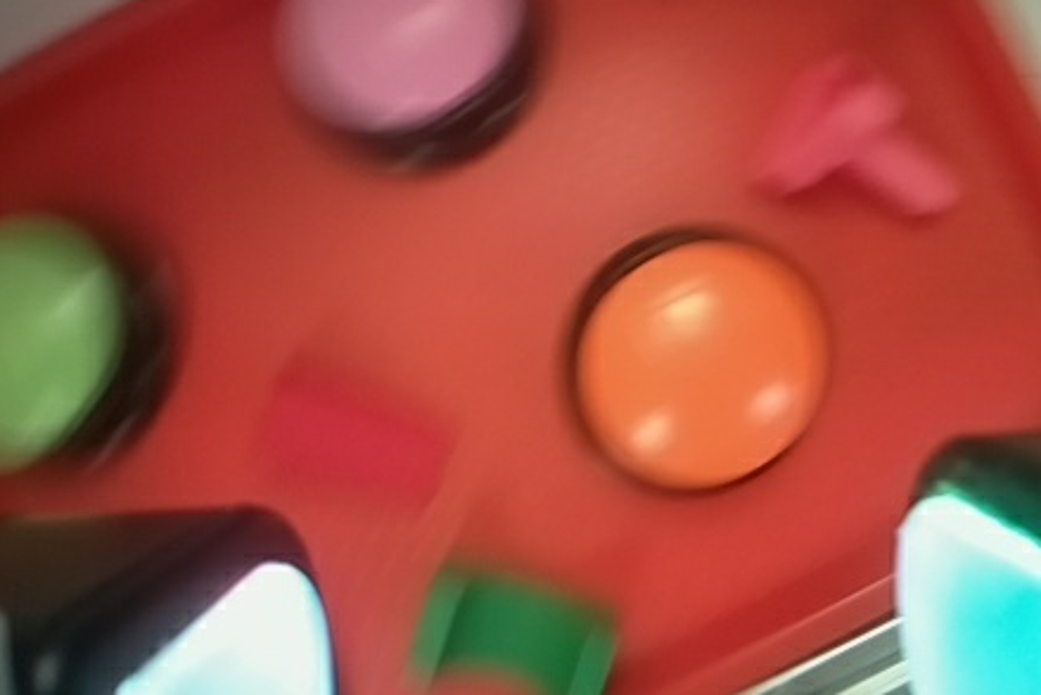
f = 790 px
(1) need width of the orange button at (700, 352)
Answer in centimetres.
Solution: 8.1
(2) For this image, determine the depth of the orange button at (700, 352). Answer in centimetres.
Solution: 24.0
